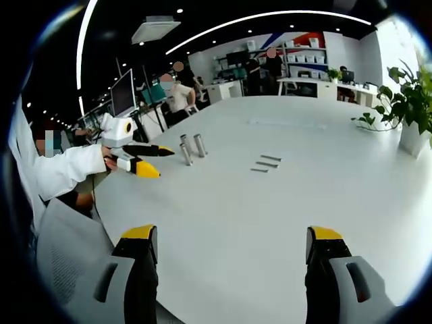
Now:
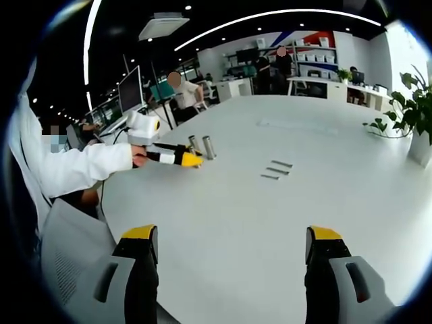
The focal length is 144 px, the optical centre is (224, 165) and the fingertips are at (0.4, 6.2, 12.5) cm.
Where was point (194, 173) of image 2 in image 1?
[187, 170]
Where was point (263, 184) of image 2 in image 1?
[253, 178]
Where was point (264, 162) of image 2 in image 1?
[253, 157]
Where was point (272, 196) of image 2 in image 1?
[262, 188]
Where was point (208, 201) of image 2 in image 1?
[201, 196]
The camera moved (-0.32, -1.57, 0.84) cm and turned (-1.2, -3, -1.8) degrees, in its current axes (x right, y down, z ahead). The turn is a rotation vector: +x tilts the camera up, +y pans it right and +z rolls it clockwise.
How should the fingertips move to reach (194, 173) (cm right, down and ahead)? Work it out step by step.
In image 1: (187, 170)
Lens distortion: small
With the camera's turn undone = (187, 170) rotated by (1.2, 3, 1.8) degrees = (195, 166)
Disparity in y = 166 - 173 = -7 px, too small to triangulate
Depth by eye ~ 35.6 cm
Right of the camera = (x - centre x) * depth / focal length = (194 - 224) * 35.6 / 144 = -7.4 cm
Down from the camera = (y - centre y) * depth / focal length = (173 - 165) * 35.6 / 144 = 2.0 cm
From the fingertips = (right, down, depth) - fingertips = (-7.4, 2.0, 35.6) - (0.4, 6.2, 12.5) = (-7.8, -4.2, 23.1) cm
If I closed now, would that point be between the fingertips? no
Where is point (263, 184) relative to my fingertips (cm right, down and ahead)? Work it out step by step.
In image 1: (253, 178)
Lens distortion: small
With the camera's turn undone = (253, 178) rotated by (1.2, 3, 1.8) degrees = (260, 176)
Disparity in y = 176 - 184 = -8 px, too small to triangulate
Depth by eye ~ 27.6 cm
Right of the camera ~ 7.8 cm
Down from the camera ~ 3.8 cm
From the fingertips = (right, down, depth) - fingertips = (7.8, 3.8, 27.6) - (0.4, 6.2, 12.5) = (7.4, -2.4, 15.1) cm
If I closed now, would that point be between the fingertips? no
